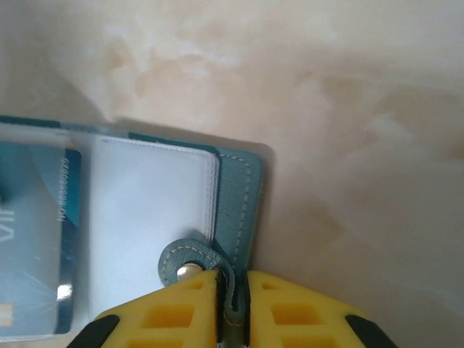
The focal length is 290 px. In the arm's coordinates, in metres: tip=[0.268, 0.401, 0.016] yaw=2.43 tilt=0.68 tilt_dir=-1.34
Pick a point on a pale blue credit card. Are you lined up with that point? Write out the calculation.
Pale blue credit card: at (39, 174)
Going straight down, the gripper lands at: (234, 284)
Gap right in the picture ≈ -0.077 m
Gap up in the picture ≈ 0.035 m
Picture right, in the arm's axes = (cos(yaw), sin(yaw)) = (cos(2.43), sin(2.43)) = (-0.757, 0.653)
Picture up, in the arm's axes = (-sin(yaw), cos(yaw)) = (-0.653, -0.757)
Move = gap right × picture right + gap up × picture up = -0.077 × (-0.757, 0.653) + 0.035 × (-0.653, -0.757) = (0.035, -0.077) m
Goal = tip + move = (0.268, 0.401) + (0.035, -0.077) = (0.303, 0.324) m
Distance to move = √(0.035² + (-0.077)²) = 0.085 m
Lined up (within 0.02 m)? 0.085 ≥ 0.02, so no
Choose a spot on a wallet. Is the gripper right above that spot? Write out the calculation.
Wallet: at (167, 204)
Going straight down, the gripper lands at: (234, 284)
Gap right in the picture ≈ -0.029 m
Gap up in the picture ≈ 0.025 m
Picture right, in the arm's axes = (cos(yaw), sin(yaw)) = (cos(2.43), sin(2.43)) = (-0.757, 0.653)
Picture up, in the arm's axes = (-sin(yaw), cos(yaw)) = (-0.653, -0.757)
Move = gap right × picture right + gap up × picture up = -0.029 × (-0.757, 0.653) + 0.025 × (-0.653, -0.757) = (0.006, -0.038) m
Goal = tip + move = (0.268, 0.401) + (0.006, -0.038) = (0.274, 0.363) m
Distance to move = √(0.006² + (-0.038)²) = 0.038 m
Lined up (within 0.02 m)? 0.038 ≥ 0.02, so no
